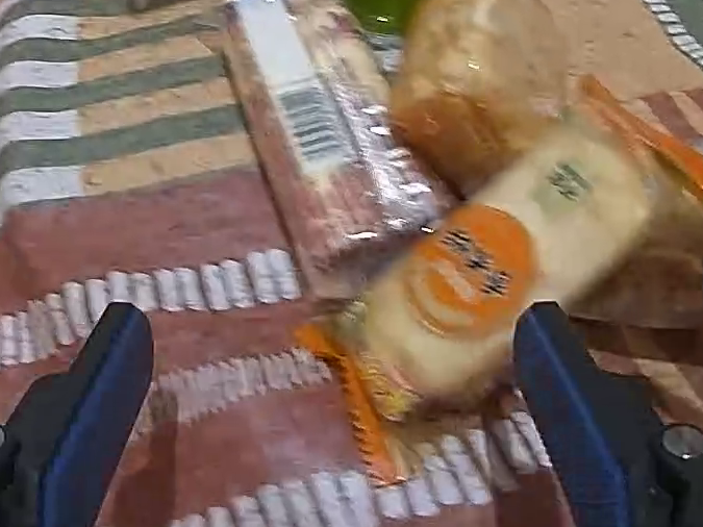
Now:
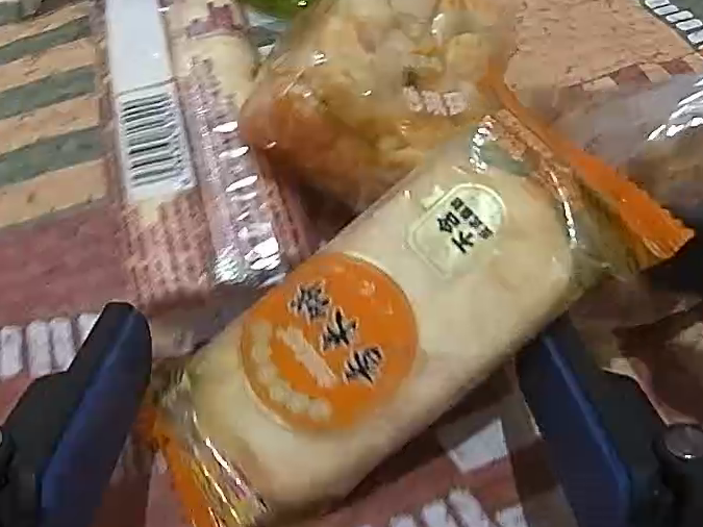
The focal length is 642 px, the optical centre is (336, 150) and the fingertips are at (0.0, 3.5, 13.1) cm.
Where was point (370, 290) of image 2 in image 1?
[502, 229]
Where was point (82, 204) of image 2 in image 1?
[204, 173]
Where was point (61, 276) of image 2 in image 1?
[185, 233]
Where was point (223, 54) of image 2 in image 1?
[354, 55]
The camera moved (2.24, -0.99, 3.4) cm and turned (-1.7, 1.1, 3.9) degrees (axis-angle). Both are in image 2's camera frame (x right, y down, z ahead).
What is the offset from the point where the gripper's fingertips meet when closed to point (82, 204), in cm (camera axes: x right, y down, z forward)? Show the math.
Match in image 1: (204, 173)
Lens distortion: too large to triangulate
Depth ≈ 15.7 cm
Right of the camera ≈ -6.6 cm
Down from the camera ≈ 1.4 cm
From the fingertips = (right, down, depth) - fingertips = (-6.6, 1.4, 15.7) - (0.0, 3.5, 13.1) = (-6.6, -2.1, 2.6) cm
Between the fingers? no
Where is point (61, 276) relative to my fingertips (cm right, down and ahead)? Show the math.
Match in image 1: (185, 233)
Lens distortion: too large to triangulate
Depth ≈ 14.4 cm
Right of the camera ≈ -6.7 cm
Down from the camera ≈ 3.1 cm
From the fingertips = (right, down, depth) - fingertips = (-6.7, 3.1, 14.4) - (0.0, 3.5, 13.1) = (-6.7, -0.4, 1.3) cm
Between the fingers? no
